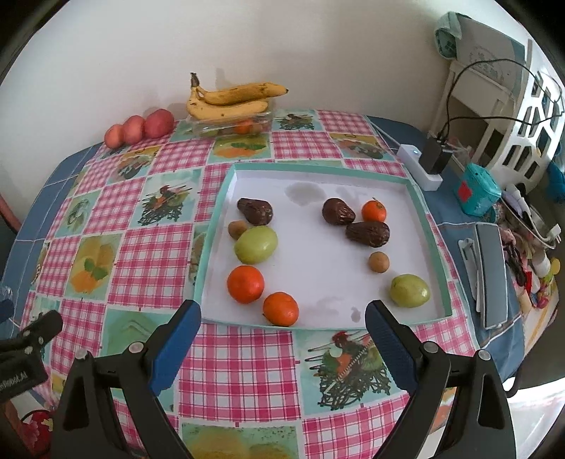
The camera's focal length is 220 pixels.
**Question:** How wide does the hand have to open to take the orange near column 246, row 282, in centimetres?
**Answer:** 4

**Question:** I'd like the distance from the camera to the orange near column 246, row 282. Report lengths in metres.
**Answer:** 0.21

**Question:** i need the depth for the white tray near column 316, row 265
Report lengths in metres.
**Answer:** 0.25

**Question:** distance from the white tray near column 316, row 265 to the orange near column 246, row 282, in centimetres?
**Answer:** 9

